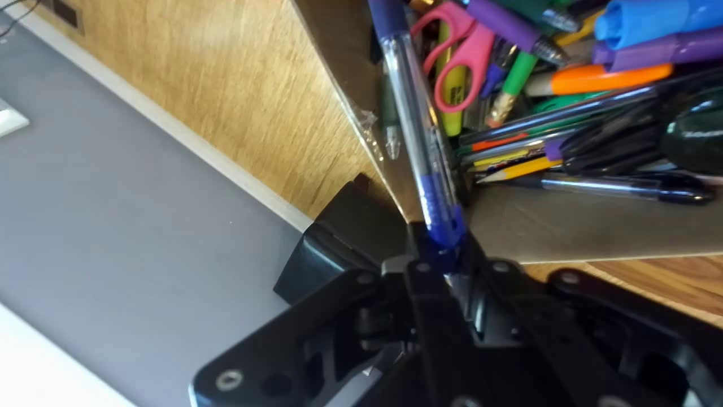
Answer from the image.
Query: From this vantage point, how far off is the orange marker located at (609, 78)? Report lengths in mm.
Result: 194 millimetres.
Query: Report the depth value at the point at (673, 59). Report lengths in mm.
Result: 172 millimetres.
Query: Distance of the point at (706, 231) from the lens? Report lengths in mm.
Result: 186 millimetres.
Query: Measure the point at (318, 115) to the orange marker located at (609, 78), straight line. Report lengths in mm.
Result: 1483 millimetres.
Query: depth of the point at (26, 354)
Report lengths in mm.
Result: 1240 millimetres.
